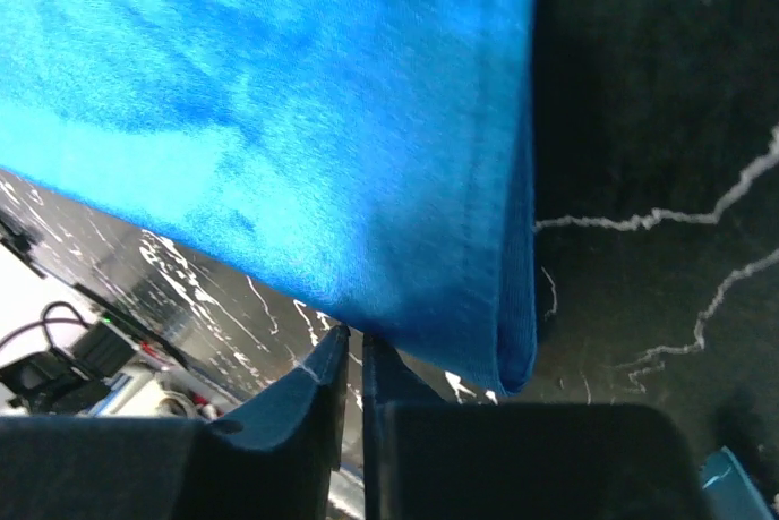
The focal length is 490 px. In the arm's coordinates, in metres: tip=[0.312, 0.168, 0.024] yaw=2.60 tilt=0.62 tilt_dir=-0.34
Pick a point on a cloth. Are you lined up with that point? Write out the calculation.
Cloth: at (296, 130)
Going straight down, the gripper lands at: (358, 328)
Offset right in the picture ~ -0.016 m
Offset up in the picture ~ 0.067 m
Picture right, in the arm's axes = (cos(yaw), sin(yaw)) = (cos(2.60), sin(2.60)) = (-0.857, 0.516)
Picture up, in the arm's axes = (-sin(yaw), cos(yaw)) = (-0.516, -0.857)
Move = offset right * picture right + offset up * picture up = -0.016 * (-0.857, 0.516) + 0.067 * (-0.516, -0.857) = (-0.021, -0.066) m
New position = tip + move = (0.312, 0.168) + (-0.021, -0.066) = (0.291, 0.102) m
Length of the move = sqrt((-0.021)**2 + (-0.066)**2) = 0.069 m
Lined up (within 0.02 m)? 0.069 >= 0.02, so no
